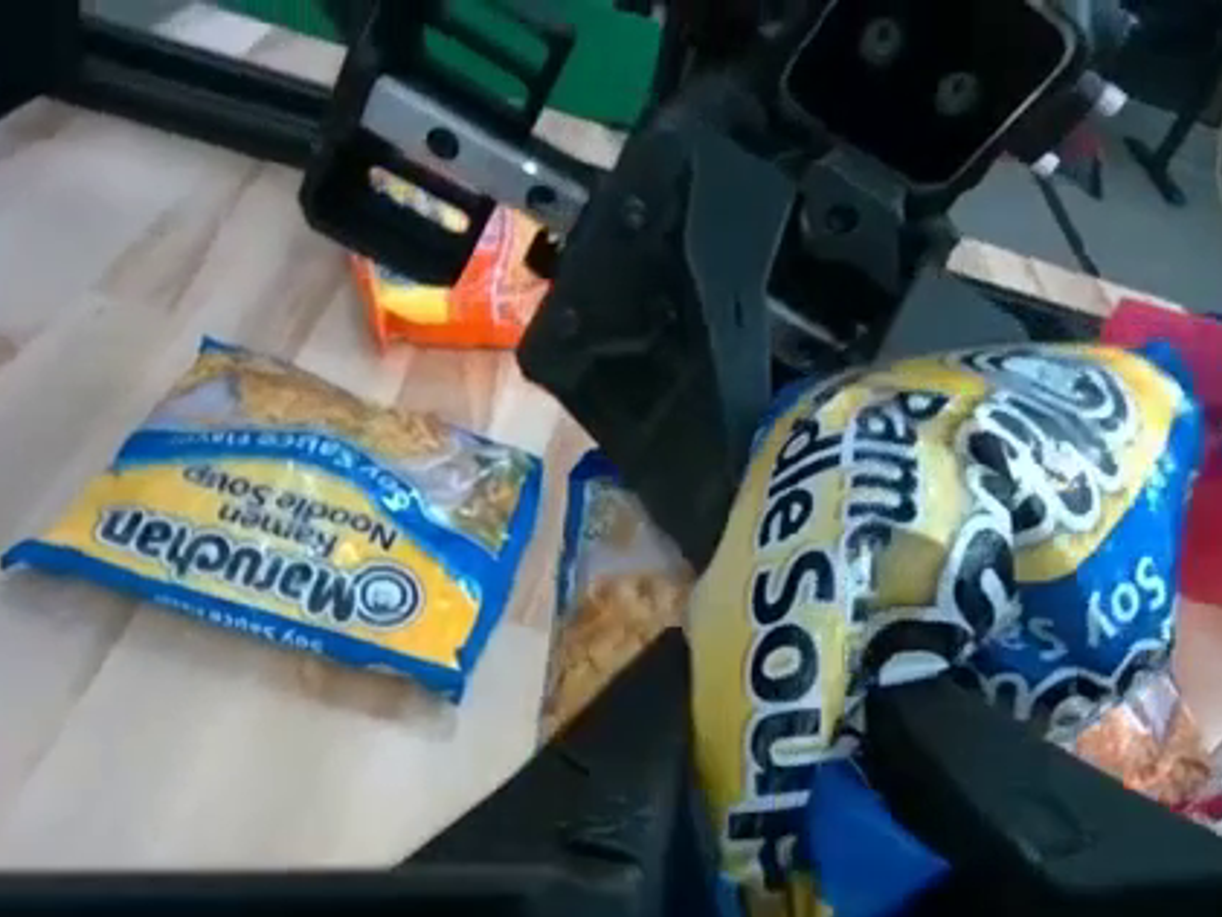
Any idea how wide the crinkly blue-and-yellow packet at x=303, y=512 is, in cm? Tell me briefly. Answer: Around 13.0 cm, I'd say.
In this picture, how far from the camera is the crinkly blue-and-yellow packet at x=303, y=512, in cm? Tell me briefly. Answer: Around 29.7 cm.
